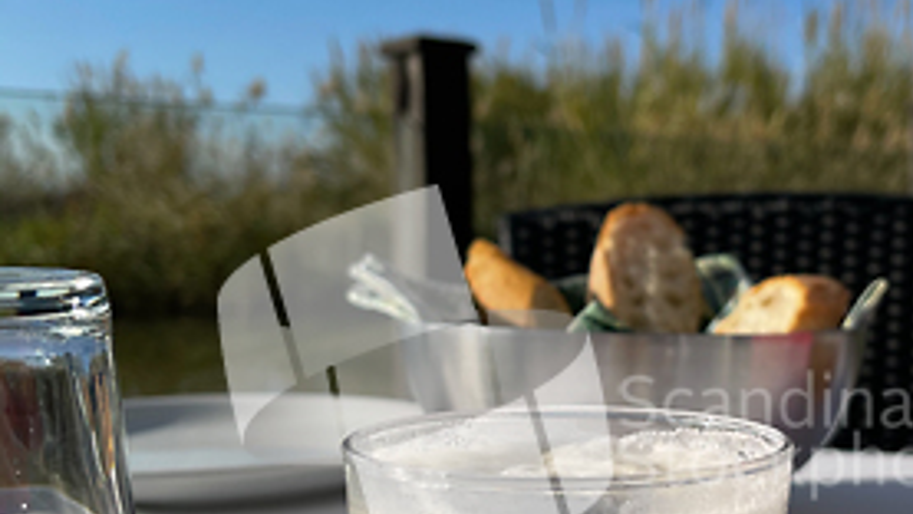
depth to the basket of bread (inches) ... 23
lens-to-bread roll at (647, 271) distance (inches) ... 26
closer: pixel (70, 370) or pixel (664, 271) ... pixel (70, 370)
